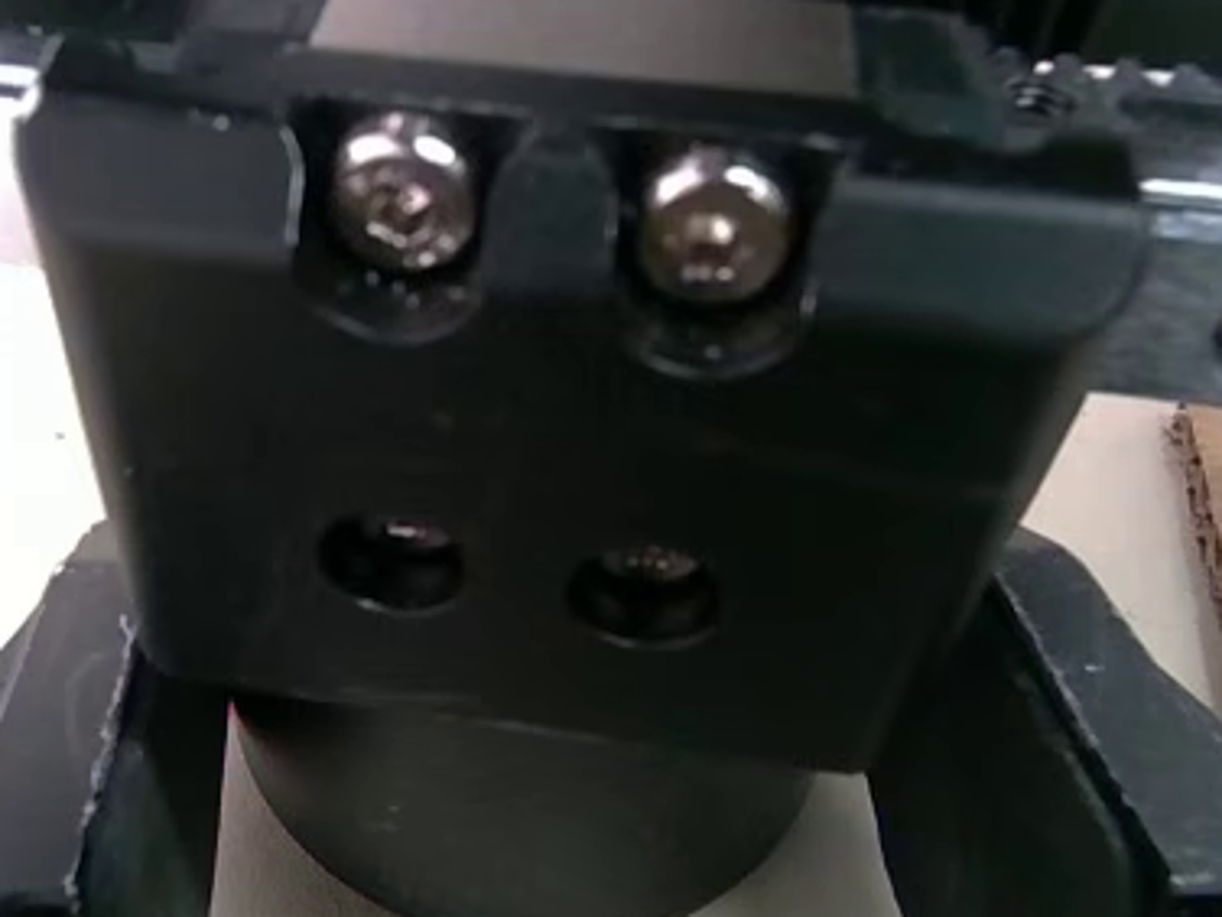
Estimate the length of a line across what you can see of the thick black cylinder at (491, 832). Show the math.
True size ≈ 3.3 cm
Opposite edges: (271, 802), (750, 868)
Size in pixels = √((750 − 271)² + (868 − 802)²) = 484 px
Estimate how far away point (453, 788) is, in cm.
7.3
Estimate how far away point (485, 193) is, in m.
0.050
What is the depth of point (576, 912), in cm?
8.2
